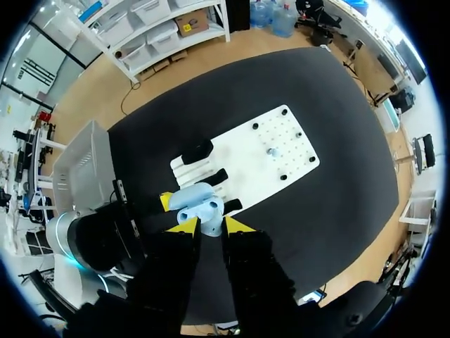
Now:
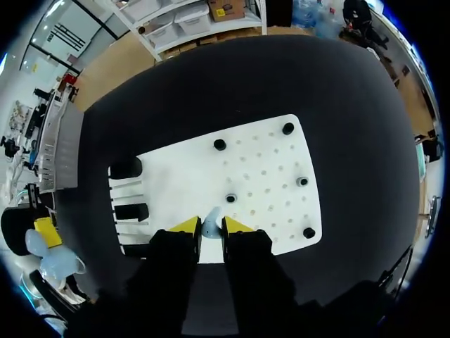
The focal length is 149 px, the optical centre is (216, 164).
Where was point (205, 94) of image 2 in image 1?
[234, 101]
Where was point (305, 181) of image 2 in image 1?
[300, 134]
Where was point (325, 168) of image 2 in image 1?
[307, 127]
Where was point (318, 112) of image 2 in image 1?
[296, 100]
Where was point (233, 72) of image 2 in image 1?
[245, 86]
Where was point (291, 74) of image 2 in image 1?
[277, 82]
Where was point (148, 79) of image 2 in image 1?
[182, 95]
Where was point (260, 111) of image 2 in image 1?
[267, 106]
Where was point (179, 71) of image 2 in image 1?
[208, 88]
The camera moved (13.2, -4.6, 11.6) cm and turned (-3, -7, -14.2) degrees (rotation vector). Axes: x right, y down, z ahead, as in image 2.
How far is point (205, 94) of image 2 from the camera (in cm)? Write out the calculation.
Same point in image 1: (234, 101)
Lens distortion: too large to triangulate
Depth by eye ≈ 19.2 cm
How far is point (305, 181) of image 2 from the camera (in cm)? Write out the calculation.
Same point in image 1: (300, 134)
Lens distortion: too large to triangulate
Depth by eye ≈ 13.7 cm
